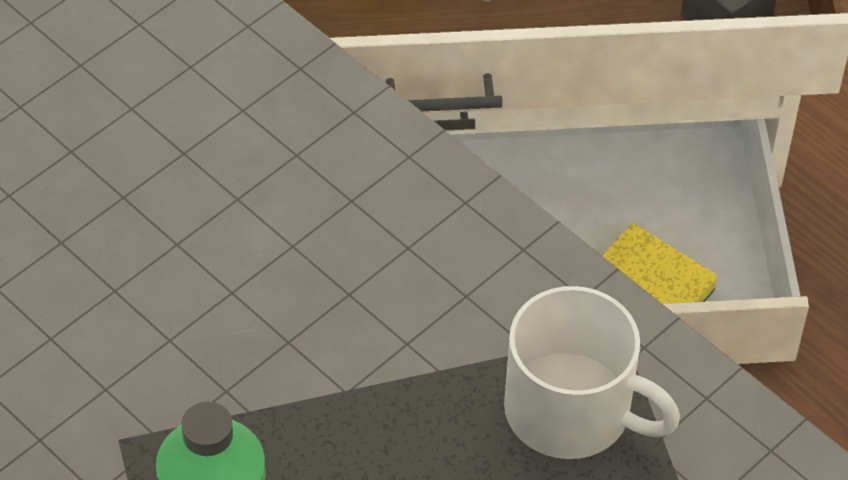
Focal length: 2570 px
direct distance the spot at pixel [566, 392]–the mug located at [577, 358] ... 11 cm
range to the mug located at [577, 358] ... 172 cm
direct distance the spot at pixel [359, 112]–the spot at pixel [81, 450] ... 34 cm
